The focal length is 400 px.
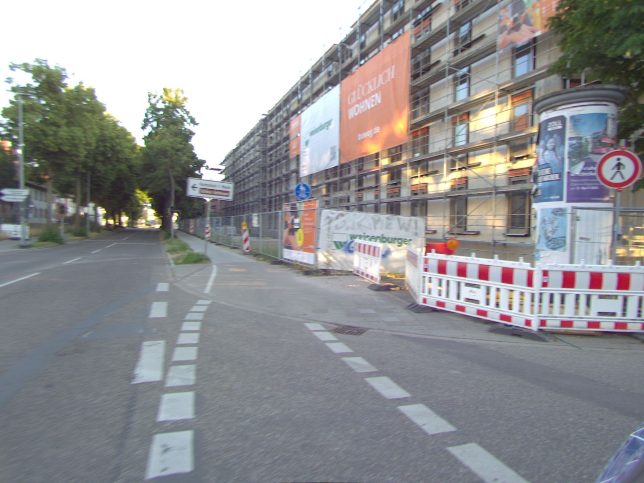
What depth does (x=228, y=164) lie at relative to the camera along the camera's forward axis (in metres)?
76.9

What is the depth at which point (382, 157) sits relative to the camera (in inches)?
1051

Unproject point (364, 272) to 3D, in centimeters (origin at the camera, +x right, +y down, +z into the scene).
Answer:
(118, 82, 1101)

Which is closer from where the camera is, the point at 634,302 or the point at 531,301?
the point at 531,301

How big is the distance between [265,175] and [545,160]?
5202 cm

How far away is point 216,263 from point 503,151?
13.0 metres

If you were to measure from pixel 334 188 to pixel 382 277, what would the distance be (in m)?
23.5

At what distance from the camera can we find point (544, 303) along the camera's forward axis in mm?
8148

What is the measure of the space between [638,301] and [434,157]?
1348cm

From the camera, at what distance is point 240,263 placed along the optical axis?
49.4 ft

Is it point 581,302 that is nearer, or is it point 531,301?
point 581,302

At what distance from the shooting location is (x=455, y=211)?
20.3 m

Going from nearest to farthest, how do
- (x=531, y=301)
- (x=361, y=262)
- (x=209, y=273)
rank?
(x=531, y=301), (x=361, y=262), (x=209, y=273)

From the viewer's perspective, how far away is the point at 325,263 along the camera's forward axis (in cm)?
1217

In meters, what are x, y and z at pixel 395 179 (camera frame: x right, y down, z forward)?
(4.67, -3.79, 25.30)

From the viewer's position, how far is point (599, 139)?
24.5 ft

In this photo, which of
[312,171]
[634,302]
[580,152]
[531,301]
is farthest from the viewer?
[312,171]

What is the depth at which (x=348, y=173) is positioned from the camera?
95.4 ft

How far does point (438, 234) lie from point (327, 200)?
1562 centimetres

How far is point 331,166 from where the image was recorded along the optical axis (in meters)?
34.4

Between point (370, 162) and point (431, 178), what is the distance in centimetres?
719

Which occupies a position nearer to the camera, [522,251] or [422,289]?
[422,289]

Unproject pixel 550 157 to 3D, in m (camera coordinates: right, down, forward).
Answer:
(4.63, -1.63, 8.09)
